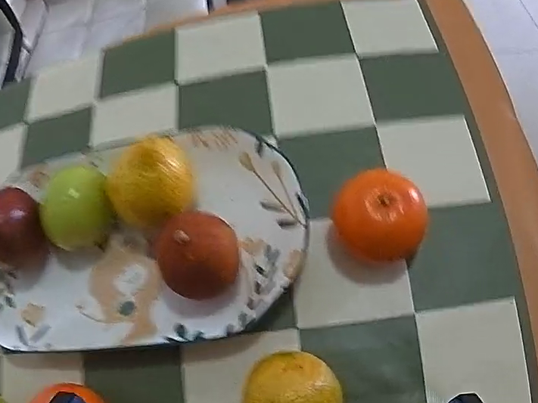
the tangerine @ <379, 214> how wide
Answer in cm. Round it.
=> ~6 centimetres
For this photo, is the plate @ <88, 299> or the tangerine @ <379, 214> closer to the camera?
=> The tangerine
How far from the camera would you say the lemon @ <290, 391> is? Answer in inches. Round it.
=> ~10 inches
